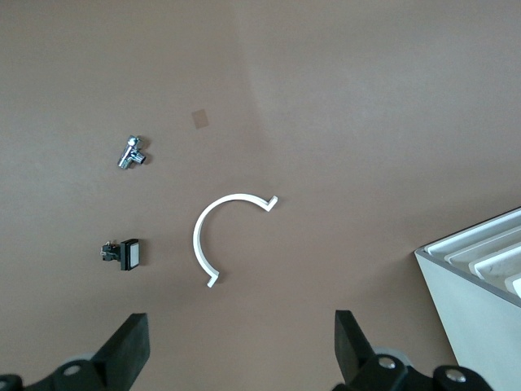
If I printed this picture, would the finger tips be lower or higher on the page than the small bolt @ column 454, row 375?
higher
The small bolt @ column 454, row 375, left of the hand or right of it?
right
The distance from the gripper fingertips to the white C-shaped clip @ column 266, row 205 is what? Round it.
39 centimeters
